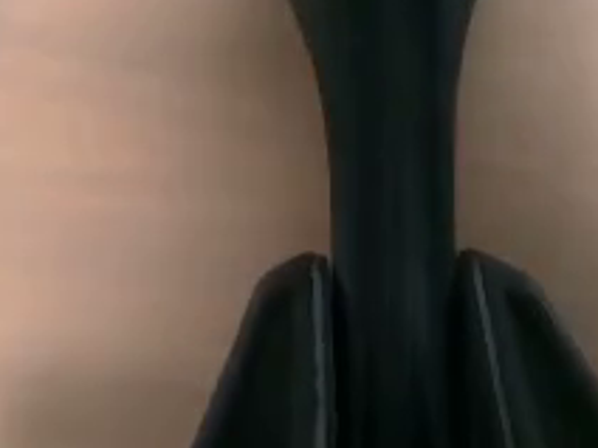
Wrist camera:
nearer item, the spot at x=486, y=52 vs the spot at x=122, y=407 = spot at x=122, y=407
the spot at x=111, y=347 z distance from camera (m) = 0.142
the spot at x=55, y=446 depth estimate (m) = 0.135
